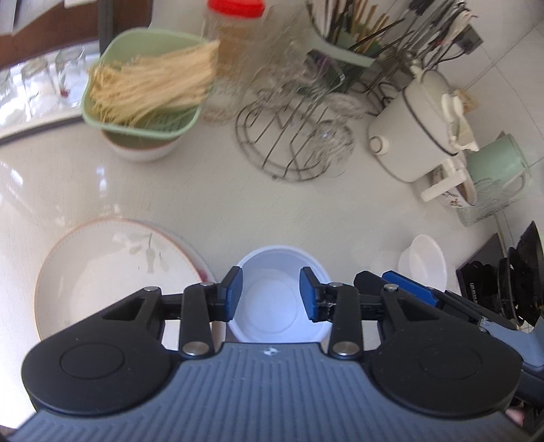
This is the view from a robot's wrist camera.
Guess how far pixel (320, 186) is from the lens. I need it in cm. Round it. 40
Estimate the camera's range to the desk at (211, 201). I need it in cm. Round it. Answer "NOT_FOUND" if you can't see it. 32
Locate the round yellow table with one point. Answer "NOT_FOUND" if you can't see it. NOT_FOUND
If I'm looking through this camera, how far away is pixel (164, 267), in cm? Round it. 24
